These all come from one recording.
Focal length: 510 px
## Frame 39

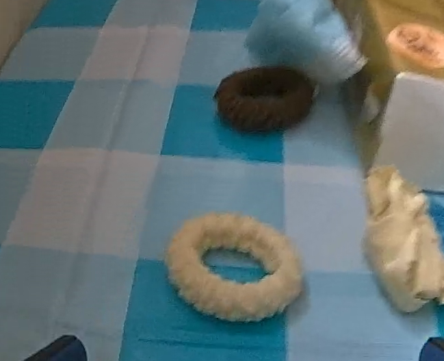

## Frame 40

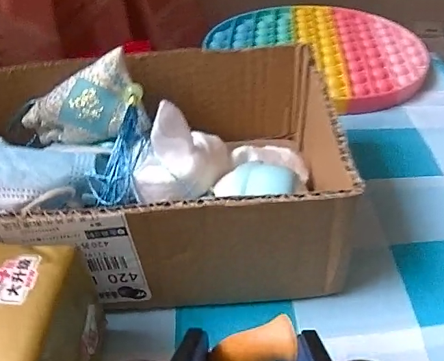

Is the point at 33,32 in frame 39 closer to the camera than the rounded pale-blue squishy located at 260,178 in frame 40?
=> no
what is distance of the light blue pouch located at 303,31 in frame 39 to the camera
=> 21.2 cm
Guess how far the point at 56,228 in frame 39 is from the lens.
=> 19.8 cm
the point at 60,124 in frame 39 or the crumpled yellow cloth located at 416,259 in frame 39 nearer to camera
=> the crumpled yellow cloth located at 416,259 in frame 39
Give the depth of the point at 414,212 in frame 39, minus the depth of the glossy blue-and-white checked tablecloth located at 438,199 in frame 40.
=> -11.0 cm
